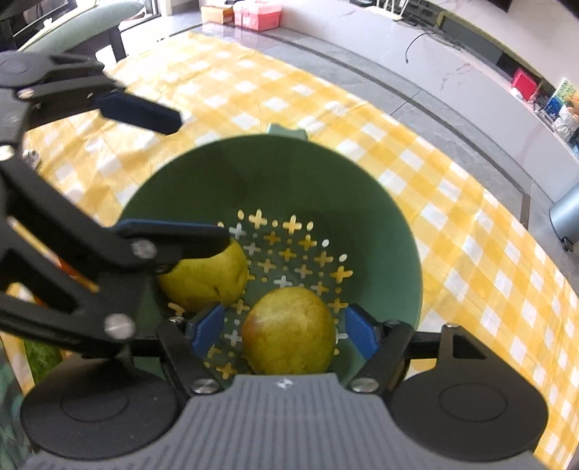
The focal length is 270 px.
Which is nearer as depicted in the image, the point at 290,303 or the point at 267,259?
the point at 290,303

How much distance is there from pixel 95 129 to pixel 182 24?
6.858 ft

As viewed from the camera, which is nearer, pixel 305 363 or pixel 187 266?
pixel 305 363

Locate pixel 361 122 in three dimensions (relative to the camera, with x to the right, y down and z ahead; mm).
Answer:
(103, -164, 331)

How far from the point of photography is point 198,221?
8.58 inches

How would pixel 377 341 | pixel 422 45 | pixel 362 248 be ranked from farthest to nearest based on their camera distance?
pixel 422 45
pixel 362 248
pixel 377 341

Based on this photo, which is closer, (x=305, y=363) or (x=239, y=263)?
(x=305, y=363)

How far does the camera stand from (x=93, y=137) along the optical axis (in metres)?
0.29

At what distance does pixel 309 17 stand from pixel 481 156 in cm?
127.8

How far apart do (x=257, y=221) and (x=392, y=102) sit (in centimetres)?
116.0

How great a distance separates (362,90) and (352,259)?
116.6 cm

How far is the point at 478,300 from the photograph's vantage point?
0.23 metres

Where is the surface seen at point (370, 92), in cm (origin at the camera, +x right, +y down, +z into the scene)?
(39.9, -71.1, 108.6)

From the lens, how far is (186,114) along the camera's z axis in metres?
0.32

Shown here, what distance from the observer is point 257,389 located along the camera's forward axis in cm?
5.4

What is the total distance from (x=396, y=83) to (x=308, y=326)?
1456 millimetres

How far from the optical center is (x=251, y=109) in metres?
0.33

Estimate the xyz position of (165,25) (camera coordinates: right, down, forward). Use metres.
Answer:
(-1.007, -1.838, 1.556)

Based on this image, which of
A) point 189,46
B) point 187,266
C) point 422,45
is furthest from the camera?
point 422,45

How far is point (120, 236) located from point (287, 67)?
434mm

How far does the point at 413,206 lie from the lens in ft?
0.90

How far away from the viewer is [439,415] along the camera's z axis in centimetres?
4.2

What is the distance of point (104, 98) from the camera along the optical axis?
0.10 meters
